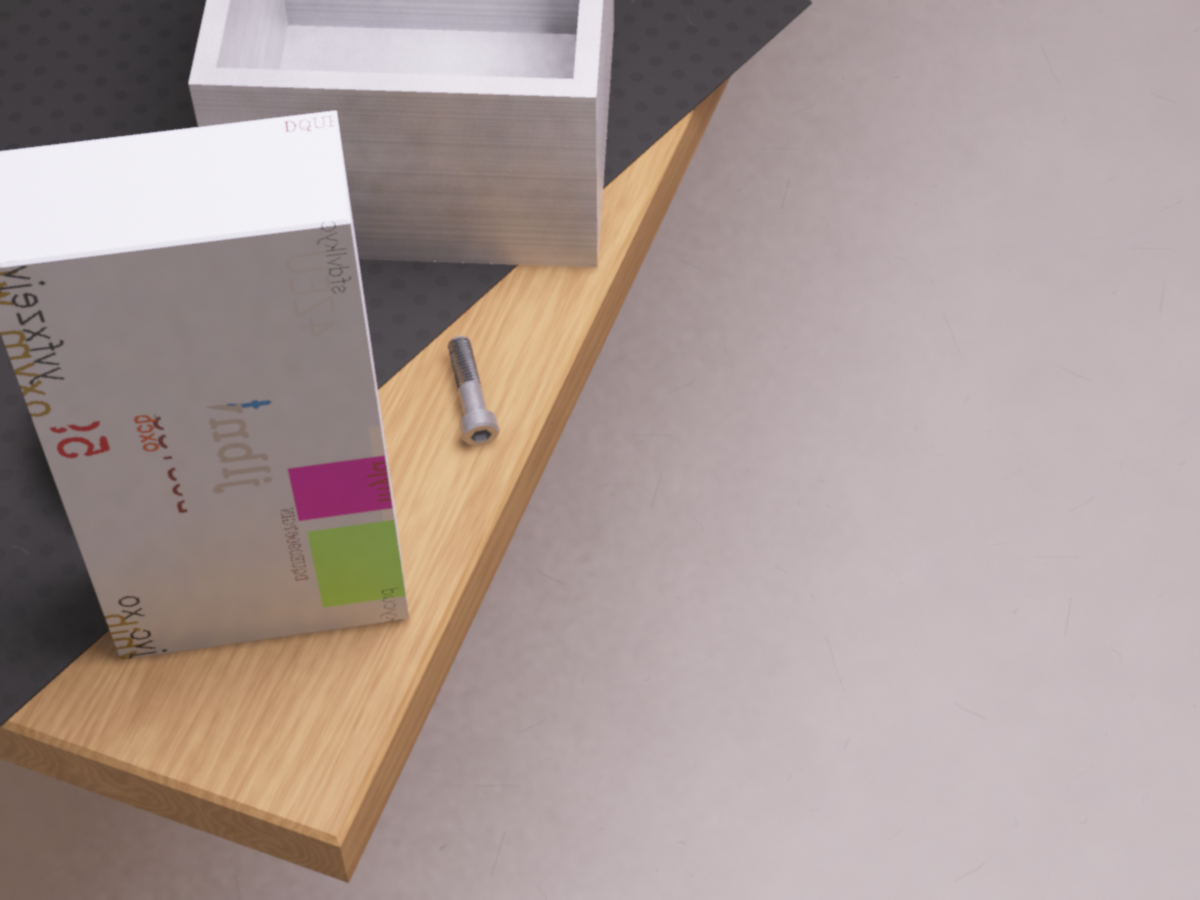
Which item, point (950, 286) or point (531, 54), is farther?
point (950, 286)

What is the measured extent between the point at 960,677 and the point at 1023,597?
0.240 feet

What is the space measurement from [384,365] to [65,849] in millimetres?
676

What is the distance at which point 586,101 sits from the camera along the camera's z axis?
0.687m

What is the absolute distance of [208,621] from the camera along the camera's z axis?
0.655m

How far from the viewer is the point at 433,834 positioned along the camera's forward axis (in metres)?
1.307

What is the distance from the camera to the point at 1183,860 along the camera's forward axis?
1294mm

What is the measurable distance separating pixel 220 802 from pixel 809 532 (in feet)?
2.706

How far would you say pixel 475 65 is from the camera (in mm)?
803

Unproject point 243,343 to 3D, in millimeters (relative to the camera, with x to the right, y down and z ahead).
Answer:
(-89, -27, 553)

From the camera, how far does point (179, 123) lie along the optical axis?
0.792 metres

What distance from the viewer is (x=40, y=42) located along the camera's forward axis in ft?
2.676

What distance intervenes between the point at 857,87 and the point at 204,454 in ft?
3.741

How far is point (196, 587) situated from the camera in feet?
2.097

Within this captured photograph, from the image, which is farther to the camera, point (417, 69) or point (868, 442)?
point (868, 442)

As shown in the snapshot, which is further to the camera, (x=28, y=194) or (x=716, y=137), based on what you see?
(x=716, y=137)

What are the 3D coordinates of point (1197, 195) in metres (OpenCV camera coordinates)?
(0.429, -0.183, 1.591)
